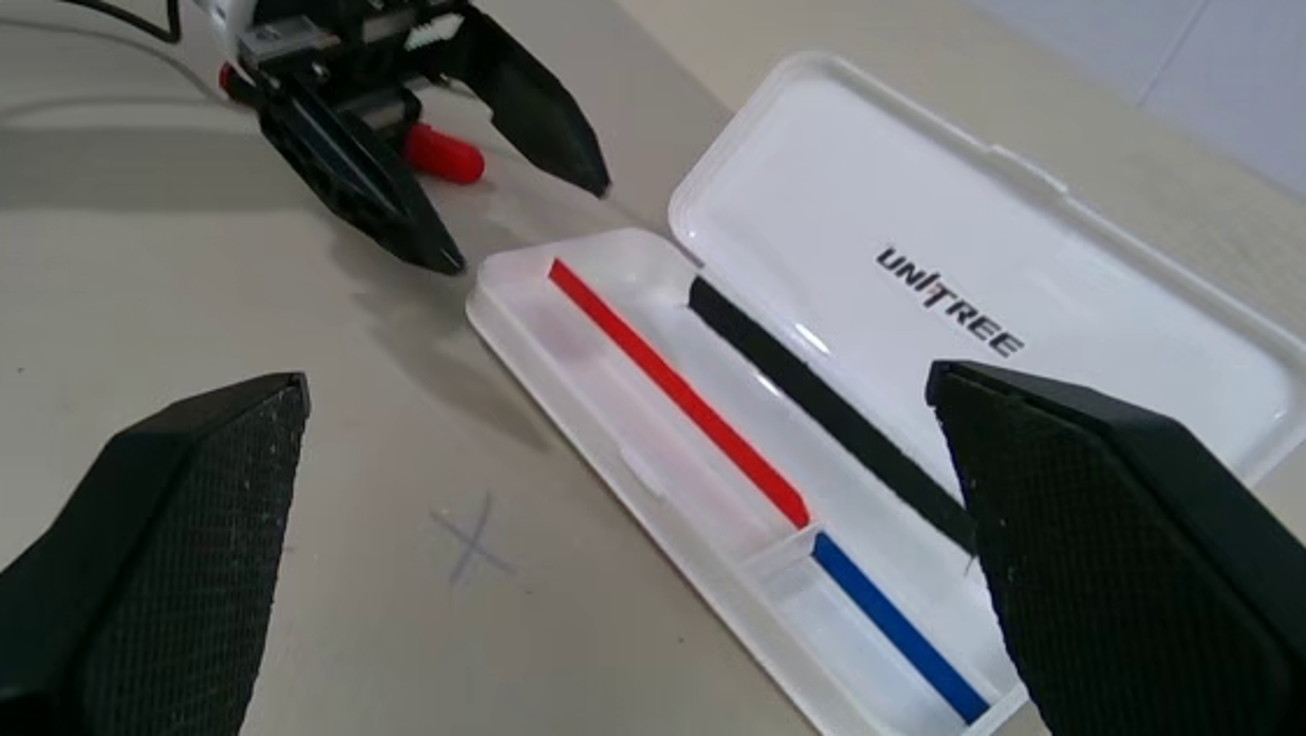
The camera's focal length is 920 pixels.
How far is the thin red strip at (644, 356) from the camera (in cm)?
32.4
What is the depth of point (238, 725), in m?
0.080
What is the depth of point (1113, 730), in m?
0.071
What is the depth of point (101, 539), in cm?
6.5
